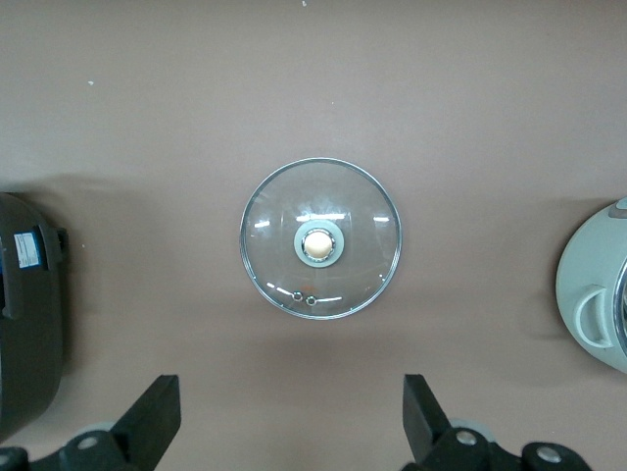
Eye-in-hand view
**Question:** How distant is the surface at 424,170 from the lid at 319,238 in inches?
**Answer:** 7 in

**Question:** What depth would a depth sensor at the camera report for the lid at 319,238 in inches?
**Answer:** 21 in

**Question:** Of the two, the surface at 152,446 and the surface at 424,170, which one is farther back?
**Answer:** the surface at 424,170

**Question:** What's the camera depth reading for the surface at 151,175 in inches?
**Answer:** 23 in

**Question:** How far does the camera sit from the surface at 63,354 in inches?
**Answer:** 24 in

